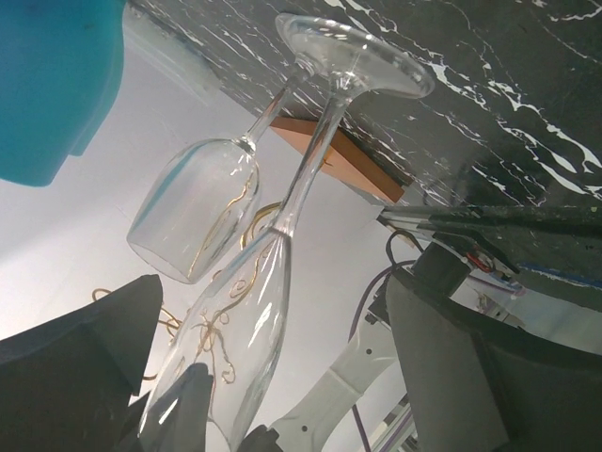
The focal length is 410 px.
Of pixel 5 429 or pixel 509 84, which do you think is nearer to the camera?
pixel 5 429

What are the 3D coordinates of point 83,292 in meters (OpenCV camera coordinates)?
(-0.468, 0.142, 0.846)

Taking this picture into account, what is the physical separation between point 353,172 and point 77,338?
412 mm

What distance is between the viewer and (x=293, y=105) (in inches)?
18.74

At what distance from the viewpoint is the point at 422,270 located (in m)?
0.538

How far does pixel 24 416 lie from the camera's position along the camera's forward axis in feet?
0.217

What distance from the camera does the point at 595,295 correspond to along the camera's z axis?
1.115 feet

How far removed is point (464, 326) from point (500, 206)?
0.252 meters

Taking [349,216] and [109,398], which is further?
[349,216]

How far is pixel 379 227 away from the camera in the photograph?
865 mm

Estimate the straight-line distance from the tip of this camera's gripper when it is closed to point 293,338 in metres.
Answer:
0.751

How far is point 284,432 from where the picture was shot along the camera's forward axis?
48.7 centimetres

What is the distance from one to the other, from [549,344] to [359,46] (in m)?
0.188

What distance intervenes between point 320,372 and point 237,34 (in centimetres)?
70.9

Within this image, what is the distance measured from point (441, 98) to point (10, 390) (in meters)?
0.223

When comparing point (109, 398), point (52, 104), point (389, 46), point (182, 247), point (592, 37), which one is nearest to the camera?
point (109, 398)

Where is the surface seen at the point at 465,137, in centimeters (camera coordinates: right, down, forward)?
(9.7, -5.2, 24.7)

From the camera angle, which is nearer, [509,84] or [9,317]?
[509,84]

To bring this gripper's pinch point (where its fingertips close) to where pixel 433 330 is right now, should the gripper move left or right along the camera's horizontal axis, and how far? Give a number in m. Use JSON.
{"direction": "right", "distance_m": 0.050}

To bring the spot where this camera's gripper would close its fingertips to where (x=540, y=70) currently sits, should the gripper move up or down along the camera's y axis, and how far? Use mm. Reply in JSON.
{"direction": "up", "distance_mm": 76}

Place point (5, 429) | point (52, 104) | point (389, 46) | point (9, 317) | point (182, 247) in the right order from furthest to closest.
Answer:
point (9, 317) → point (182, 247) → point (389, 46) → point (52, 104) → point (5, 429)

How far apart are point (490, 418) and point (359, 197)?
0.793 metres

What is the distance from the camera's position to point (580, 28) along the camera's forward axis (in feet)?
0.415

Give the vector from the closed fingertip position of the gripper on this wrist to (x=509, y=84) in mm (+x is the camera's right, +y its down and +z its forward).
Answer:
(102, -78, 24)

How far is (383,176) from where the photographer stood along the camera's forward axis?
0.456 metres

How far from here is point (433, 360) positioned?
0.106 meters

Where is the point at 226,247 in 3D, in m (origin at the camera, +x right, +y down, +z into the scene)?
(-0.051, 0.014, 0.274)
